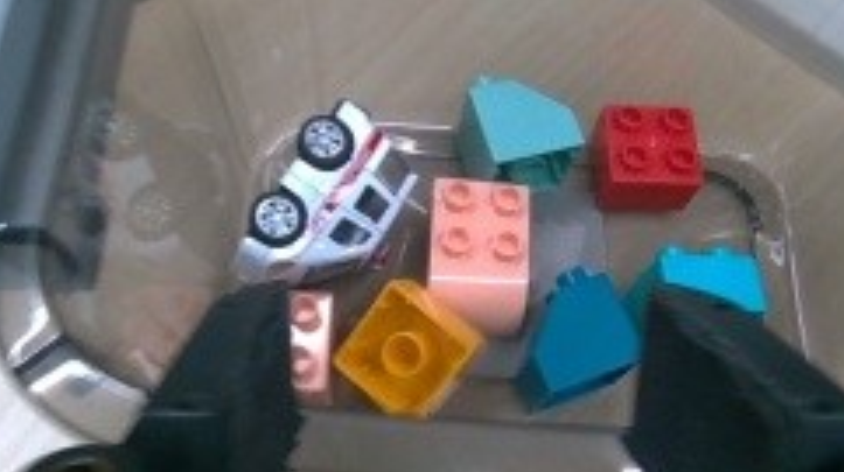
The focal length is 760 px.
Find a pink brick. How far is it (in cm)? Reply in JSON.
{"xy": [478, 249], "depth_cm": 24.2}
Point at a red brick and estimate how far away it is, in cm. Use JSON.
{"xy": [649, 155], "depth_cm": 25.7}
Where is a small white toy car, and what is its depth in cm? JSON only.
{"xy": [327, 201], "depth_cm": 22.7}
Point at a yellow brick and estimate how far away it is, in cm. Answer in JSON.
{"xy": [407, 344], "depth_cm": 22.7}
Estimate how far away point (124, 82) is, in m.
0.16
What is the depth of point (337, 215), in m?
0.23
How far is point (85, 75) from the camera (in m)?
0.14
